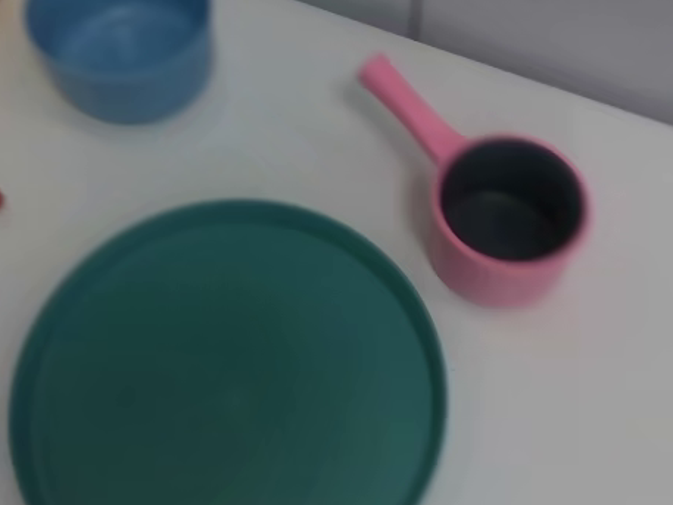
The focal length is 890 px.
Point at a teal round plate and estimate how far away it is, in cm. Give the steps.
Pixel: (227, 411)
Edges: (11, 403), (445, 403)
Size in the image = 445 − 11 = 434 px
Real size ≈ 22.6 cm
Depth = focal length × real size / size in the image = 890 × 22.6 / 434 = 46.3 cm
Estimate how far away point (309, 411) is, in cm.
48.4
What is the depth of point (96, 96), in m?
0.554
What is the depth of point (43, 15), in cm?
57.8
